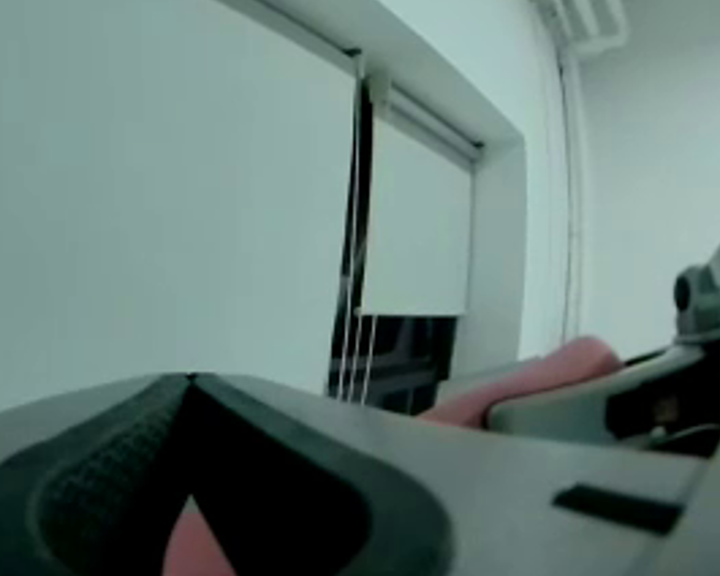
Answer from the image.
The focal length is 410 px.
Query: How far off is the spot at (x=417, y=362) from whoever took this picture? Reply in plain English.
Result: The camera is 166.0 cm from the spot at (x=417, y=362).
Query: Which one is more in the foreground, the spot at (x=433, y=297) or the spot at (x=370, y=286)? Reply in plain English.
Result: It's the spot at (x=370, y=286).
Query: Roughly how far is the spot at (x=417, y=362) from the spot at (x=433, y=297) in the actual scene? Reply in plain English.
Result: 31.9 cm
Query: What distance separates the spot at (x=63, y=82) from the camera? Reply in plain English.
Result: Depth: 40.6 cm.
